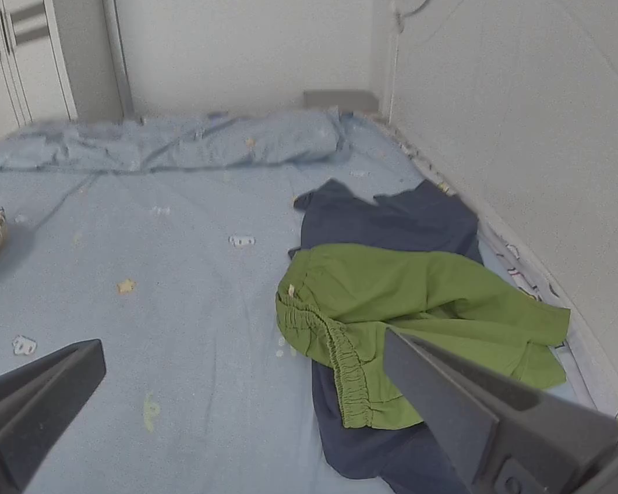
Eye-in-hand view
What distance is the spot at pixel <332, 249> from the camera at?
Answer:
The camera is 48.8 cm from the spot at pixel <332, 249>.
Determine whether the spot at pixel <326, 177> is positioned farther from the camera than the spot at pixel <182, 27>. Answer yes or no.
Answer:
No
please estimate depth for the spot at pixel <79, 67>
Answer:
Close to 107.1 cm.
Can you tell if the spot at pixel <85, 331> is closer to the camera than the spot at pixel <177, 103>? Answer yes or no.
Answer:
Yes
Between the spot at pixel <332, 249> and the spot at pixel <182, 27>, what's the distance?
Answer:
Around 169.7 cm.
how far is the spot at pixel <177, 103> from the spot at pixel <85, 331> in real life
Answer:
Close to 170.2 cm.
I'd like the distance from the camera to the spot at pixel <84, 75>.
Answer:
Maybe 112.0 cm.
Straight-line distance, the spot at pixel <79, 67> to the spot at pixel <84, 75>?
Answer:
They're about 5.3 cm apart.
